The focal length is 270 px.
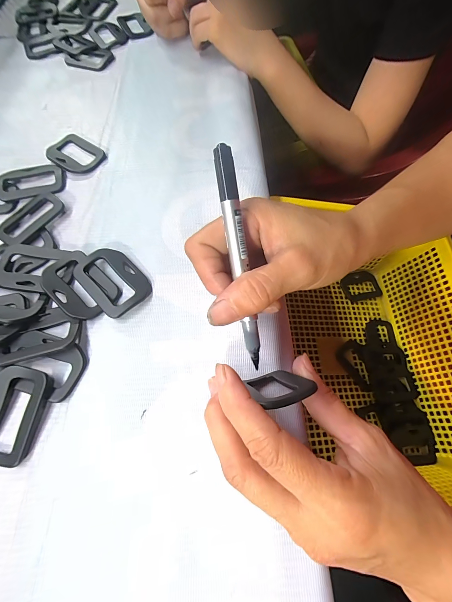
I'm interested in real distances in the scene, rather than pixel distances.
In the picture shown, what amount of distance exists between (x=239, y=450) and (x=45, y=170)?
0.315 meters

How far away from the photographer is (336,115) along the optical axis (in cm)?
38.7

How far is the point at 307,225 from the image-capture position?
0.497 ft

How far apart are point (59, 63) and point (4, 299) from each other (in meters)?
0.343

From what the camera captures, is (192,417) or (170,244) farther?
(170,244)

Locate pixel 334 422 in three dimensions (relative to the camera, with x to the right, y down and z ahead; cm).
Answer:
(5.8, 6.5, 14.6)

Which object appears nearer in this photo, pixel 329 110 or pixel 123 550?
pixel 123 550

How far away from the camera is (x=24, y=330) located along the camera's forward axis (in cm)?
20.9

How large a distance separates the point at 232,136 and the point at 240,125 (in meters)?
0.022

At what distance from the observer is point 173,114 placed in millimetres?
310

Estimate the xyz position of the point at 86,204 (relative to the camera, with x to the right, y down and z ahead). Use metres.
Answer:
(-0.134, -0.092, 0.262)

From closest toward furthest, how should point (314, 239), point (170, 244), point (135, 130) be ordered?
1. point (314, 239)
2. point (170, 244)
3. point (135, 130)

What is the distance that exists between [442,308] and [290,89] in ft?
1.086

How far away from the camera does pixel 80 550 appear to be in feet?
0.519

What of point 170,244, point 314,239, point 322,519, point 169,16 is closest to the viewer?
point 322,519

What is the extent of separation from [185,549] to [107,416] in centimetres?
9.1

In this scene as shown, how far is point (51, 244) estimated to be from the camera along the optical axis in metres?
0.242

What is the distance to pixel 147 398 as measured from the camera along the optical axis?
0.190 metres

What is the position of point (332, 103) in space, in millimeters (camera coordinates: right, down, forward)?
(148, -274, 380)

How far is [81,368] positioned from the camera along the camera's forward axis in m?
0.197

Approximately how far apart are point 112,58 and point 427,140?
512 millimetres

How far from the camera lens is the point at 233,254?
0.149m
